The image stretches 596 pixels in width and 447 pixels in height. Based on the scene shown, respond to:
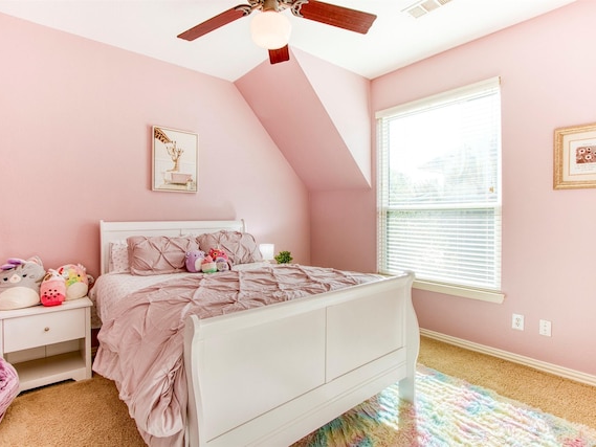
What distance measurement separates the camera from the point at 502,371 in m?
2.52

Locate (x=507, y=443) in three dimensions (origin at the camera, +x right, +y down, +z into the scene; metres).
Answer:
(1.08, 1.14, 1.74)

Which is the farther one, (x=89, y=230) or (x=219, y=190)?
(x=219, y=190)

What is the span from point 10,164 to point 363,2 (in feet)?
9.12

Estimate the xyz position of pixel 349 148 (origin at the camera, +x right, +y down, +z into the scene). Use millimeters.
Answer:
(527, -777, 3450)

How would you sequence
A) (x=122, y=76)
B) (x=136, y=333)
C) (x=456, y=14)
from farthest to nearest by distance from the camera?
(x=122, y=76) → (x=456, y=14) → (x=136, y=333)

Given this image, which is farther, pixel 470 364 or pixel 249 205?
pixel 249 205

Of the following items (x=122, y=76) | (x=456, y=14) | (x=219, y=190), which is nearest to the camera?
(x=456, y=14)

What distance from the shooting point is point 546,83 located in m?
2.47

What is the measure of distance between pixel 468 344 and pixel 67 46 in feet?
13.6

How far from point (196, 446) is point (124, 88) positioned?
290cm

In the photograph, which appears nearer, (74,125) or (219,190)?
(74,125)

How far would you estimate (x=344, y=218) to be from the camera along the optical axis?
13.2 feet

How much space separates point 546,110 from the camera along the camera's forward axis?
247 centimetres

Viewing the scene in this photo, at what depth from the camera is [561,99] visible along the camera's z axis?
7.88ft

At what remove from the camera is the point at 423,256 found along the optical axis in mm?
3289

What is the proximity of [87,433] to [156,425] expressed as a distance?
98cm

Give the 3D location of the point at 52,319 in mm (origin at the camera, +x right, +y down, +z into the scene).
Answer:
(-1666, 654, 2262)

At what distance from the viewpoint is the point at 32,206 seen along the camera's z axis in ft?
8.28

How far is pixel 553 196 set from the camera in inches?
96.6

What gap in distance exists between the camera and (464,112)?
2937 millimetres

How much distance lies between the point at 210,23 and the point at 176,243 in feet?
5.49

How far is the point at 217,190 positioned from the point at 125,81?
1277 mm
